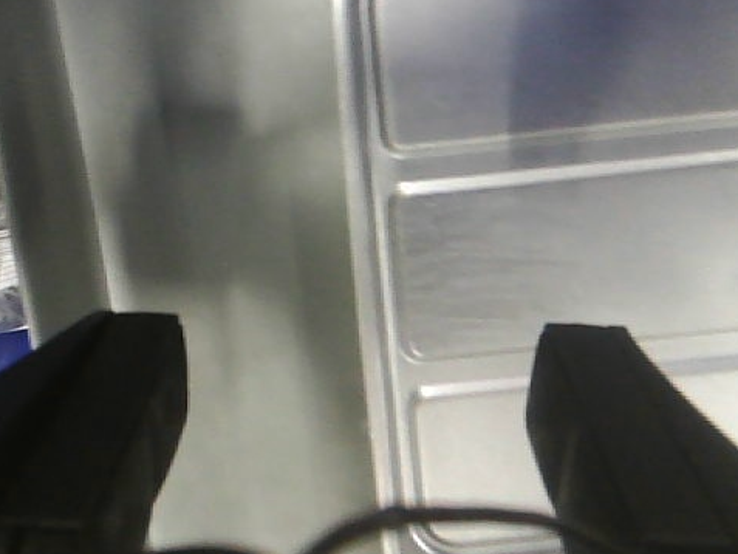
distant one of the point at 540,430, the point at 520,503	The point at 520,503
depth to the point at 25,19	13.0 centimetres
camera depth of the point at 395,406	16.2 centimetres
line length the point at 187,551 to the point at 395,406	5.6 centimetres
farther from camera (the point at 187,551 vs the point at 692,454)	The point at 187,551
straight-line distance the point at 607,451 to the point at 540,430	2.6 centimetres
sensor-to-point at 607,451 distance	8.8 centimetres
